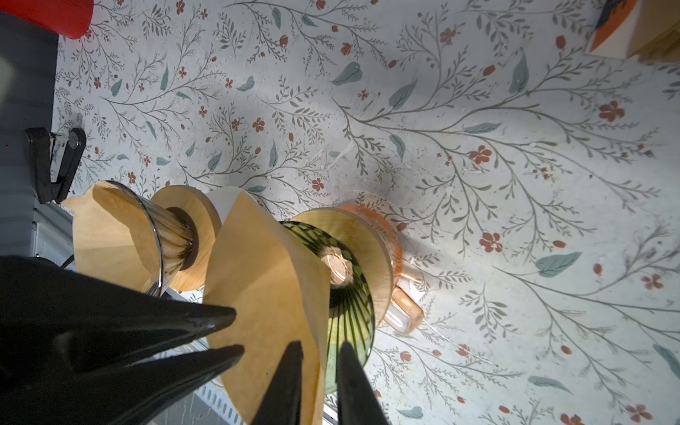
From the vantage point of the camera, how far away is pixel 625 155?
218mm

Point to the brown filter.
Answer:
(267, 295)

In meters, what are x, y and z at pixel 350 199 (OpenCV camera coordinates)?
(0.009, -0.013, 0.289)

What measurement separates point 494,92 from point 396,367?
0.275m

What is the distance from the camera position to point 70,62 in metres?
0.415

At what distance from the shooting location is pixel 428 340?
27.9 centimetres

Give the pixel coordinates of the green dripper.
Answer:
(353, 319)

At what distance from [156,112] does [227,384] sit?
0.396 meters

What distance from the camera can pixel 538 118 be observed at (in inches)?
9.10

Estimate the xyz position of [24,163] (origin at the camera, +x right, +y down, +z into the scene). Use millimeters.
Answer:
(-625, -91, 461)

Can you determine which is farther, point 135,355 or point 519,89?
point 519,89

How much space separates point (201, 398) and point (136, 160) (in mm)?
365

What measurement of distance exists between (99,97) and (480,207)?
582 millimetres

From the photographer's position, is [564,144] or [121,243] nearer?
[121,243]

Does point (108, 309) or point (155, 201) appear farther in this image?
point (155, 201)

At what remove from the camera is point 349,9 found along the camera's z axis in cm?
26.7

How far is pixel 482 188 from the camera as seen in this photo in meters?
0.249

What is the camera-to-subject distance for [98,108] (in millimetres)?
403

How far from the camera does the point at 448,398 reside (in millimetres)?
279
